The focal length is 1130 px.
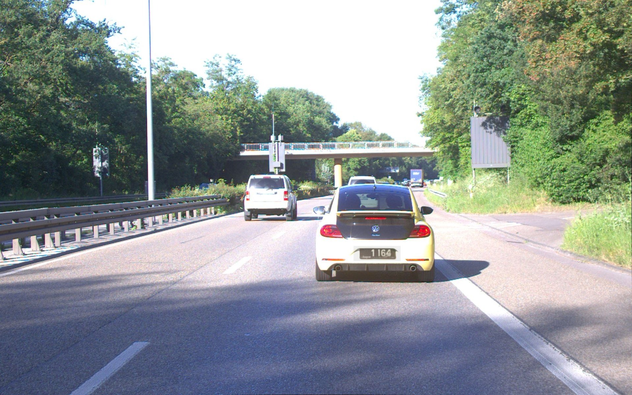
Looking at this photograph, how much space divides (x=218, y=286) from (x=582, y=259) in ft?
30.9

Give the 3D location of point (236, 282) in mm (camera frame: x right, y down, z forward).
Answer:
(-1192, 1360, 17352)

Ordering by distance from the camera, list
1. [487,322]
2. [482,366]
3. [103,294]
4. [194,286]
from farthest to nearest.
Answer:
1. [194,286]
2. [103,294]
3. [487,322]
4. [482,366]

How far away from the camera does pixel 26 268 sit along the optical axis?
19.8 metres

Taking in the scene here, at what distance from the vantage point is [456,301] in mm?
14749

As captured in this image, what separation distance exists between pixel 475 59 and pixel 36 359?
1891 inches

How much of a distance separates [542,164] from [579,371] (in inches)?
1530

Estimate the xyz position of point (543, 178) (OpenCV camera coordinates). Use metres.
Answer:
(9.53, -0.61, 46.85)

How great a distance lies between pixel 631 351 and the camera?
34.2 ft

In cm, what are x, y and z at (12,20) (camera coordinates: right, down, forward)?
(-1947, -1106, 7282)

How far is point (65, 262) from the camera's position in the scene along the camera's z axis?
69.8 feet

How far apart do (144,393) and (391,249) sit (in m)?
7.50

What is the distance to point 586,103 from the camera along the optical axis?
43.4 meters

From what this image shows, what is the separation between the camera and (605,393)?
27.3 feet

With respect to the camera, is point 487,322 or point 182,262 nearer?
point 487,322

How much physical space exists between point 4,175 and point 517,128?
112 ft

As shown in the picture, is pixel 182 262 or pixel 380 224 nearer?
pixel 380 224

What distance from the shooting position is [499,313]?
13339mm

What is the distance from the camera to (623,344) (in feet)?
35.7

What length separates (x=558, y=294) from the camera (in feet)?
51.2

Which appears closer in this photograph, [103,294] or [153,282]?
[103,294]

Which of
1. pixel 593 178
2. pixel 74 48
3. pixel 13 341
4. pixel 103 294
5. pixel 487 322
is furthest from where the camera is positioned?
pixel 74 48

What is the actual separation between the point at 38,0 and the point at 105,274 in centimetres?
6250
